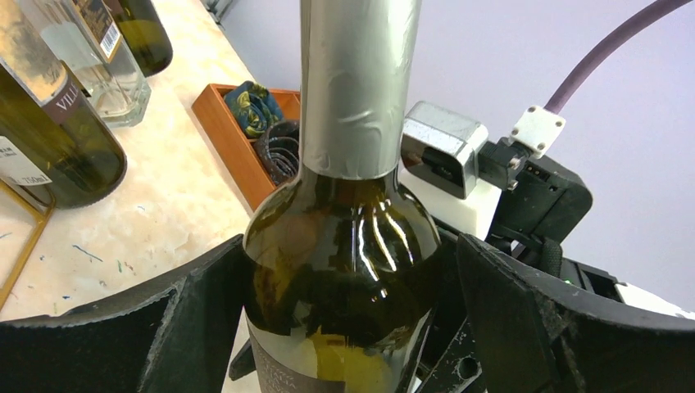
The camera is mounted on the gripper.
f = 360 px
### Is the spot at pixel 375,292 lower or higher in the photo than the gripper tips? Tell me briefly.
In the photo, the spot at pixel 375,292 appears lower than the gripper tips.

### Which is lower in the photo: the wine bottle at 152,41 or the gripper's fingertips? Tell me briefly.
In the photo, the gripper's fingertips appear lower than the wine bottle at 152,41.

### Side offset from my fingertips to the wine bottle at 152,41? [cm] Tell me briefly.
22.0 centimeters left, roughly.

